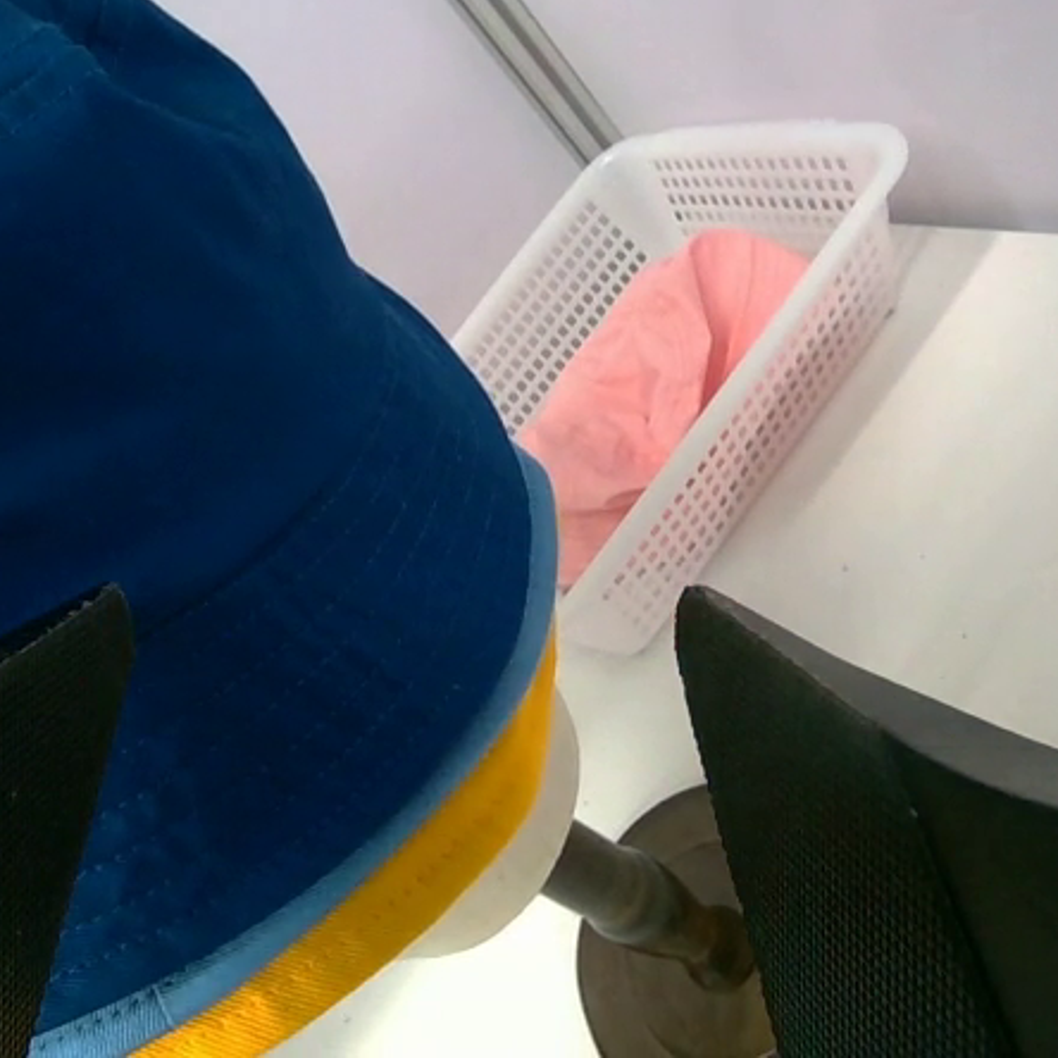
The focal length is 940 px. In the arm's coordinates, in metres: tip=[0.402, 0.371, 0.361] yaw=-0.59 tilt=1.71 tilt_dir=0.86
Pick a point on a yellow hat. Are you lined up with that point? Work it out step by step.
Yellow hat: at (380, 916)
Going straight down, the gripper lands: below the picture
Offset right in the picture ≈ -0.040 m
Offset up in the picture ≈ -0.025 m, after correcting for the viewing angle (in raw pixels, the point is above the landing spot)
Picture right, in the arm's axes = (cos(yaw), sin(yaw)) = (cos(-0.59), sin(-0.59)) = (0.831, -0.556)
Picture up, in the arm's axes = (-sin(yaw), cos(yaw)) = (0.556, 0.831)
Move = offset right × picture right + offset up × picture up = -0.040 × (0.831, -0.556) + (-0.025) × (0.556, 0.831) = (-0.047, 0.001) m
New position = tip + move = (0.402, 0.371) + (-0.047, 0.001) = (0.355, 0.372) m
Length of the move = √((-0.047)² + 0.001²) = 0.047 m
Lined up (within 0.02 m)? 0.047 ≥ 0.02, so no
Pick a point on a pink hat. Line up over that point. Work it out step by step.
Pink hat: at (666, 368)
Going straight down, the gripper lands: below the picture
Offset right in the picture ≈ -0.013 m
Offset up in the picture ≈ 0.364 m
Picture right, in the arm's axes = (cos(yaw), sin(yaw)) = (cos(-0.59), sin(-0.59)) = (0.831, -0.556)
Picture up, in the arm's axes = (-sin(yaw), cos(yaw)) = (0.556, 0.831)
Move = offset right × picture right + offset up × picture up = -0.013 × (0.831, -0.556) + 0.364 × (0.556, 0.831) = (0.192, 0.310) m
New position = tip + move = (0.402, 0.371) + (0.192, 0.310) = (0.594, 0.681) m
Length of the move = √(0.192² + 0.310²) = 0.365 m
Already lined up (within 0.02 m)? 0.365 ≥ 0.02, so no
